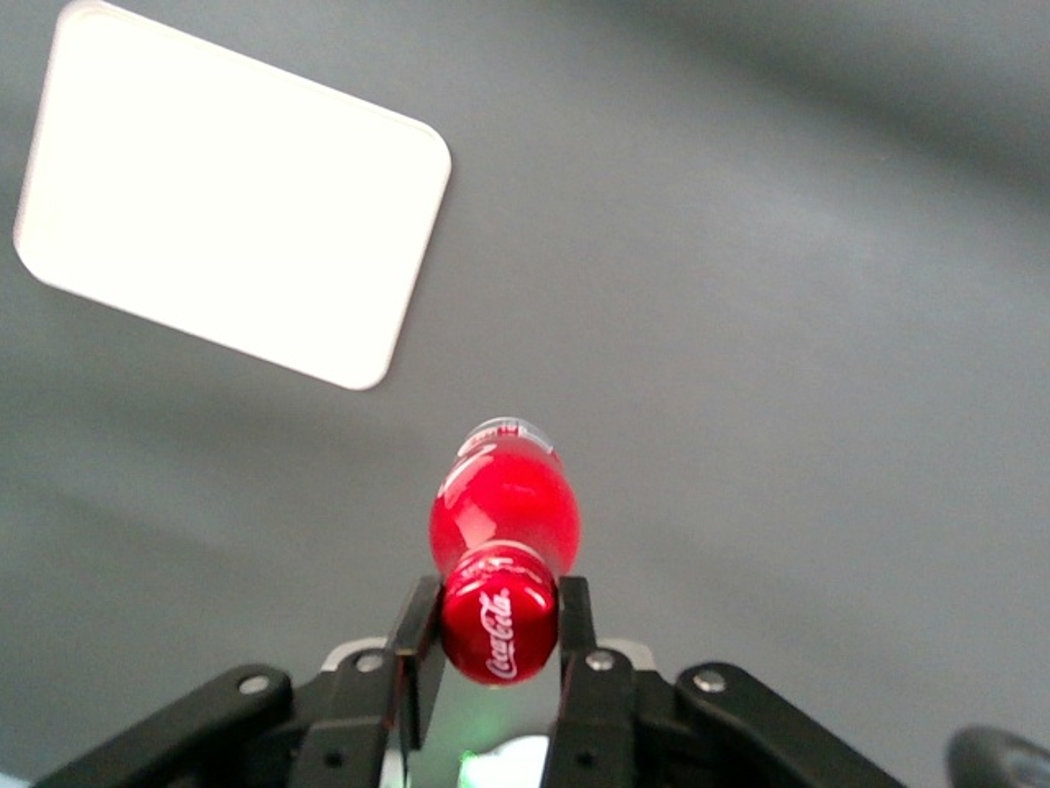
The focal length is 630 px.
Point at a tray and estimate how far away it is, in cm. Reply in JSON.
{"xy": [230, 219], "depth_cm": 59.2}
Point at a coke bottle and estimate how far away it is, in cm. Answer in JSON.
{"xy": [504, 522], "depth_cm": 17.4}
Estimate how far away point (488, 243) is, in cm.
60.1
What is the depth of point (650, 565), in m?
0.665
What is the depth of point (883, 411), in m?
0.637
